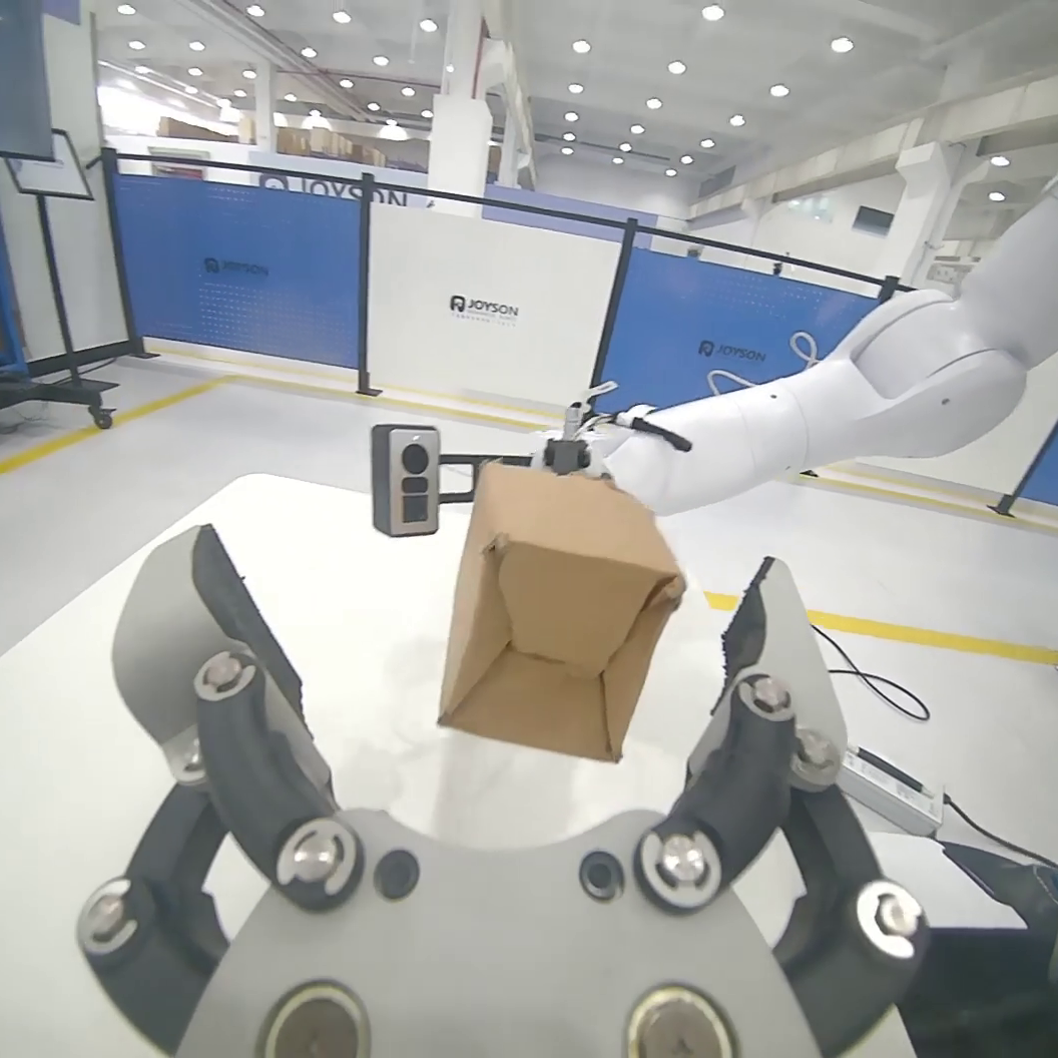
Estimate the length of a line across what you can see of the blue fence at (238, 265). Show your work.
Physical span ≈ 90.2 cm
Edges: (228, 346), (248, 186)
Apparent span = √((248 - 228)² + (346 - 186)²) = 161 px
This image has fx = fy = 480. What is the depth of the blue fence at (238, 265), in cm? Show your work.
Depth = focal length · physical span / apparent span = 480 · 90.2 / 161 = 268.9 cm
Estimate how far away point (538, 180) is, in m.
4.97
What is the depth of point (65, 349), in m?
2.38
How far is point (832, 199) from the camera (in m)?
4.25
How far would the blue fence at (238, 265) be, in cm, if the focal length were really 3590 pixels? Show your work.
Depth = focal length · physical span / apparent span = 3590 · 90.2 / 161 = 2011.3 cm
